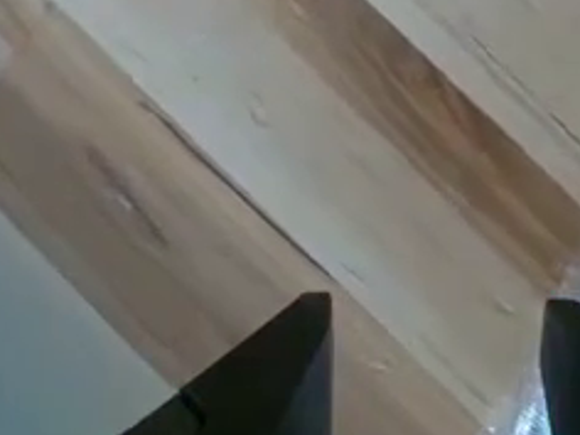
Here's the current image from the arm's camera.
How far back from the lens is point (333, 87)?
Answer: Roughly 5.9 in.
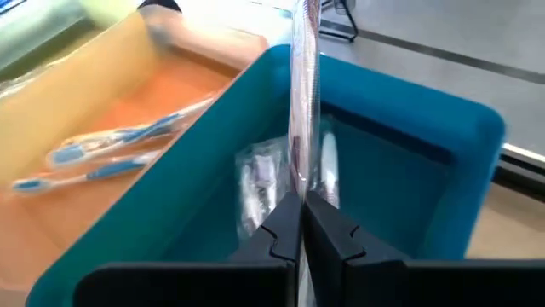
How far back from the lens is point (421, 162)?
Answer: Roughly 8.9 in.
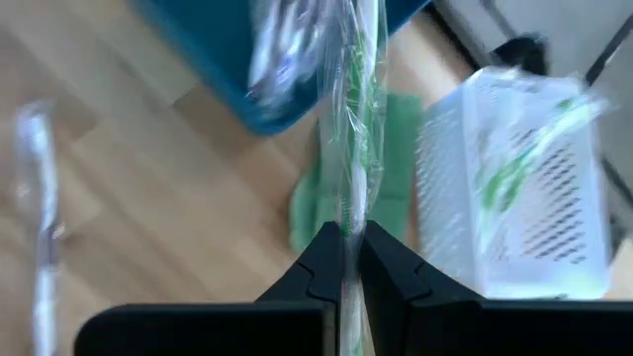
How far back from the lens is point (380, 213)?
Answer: Roughly 11.4 in.
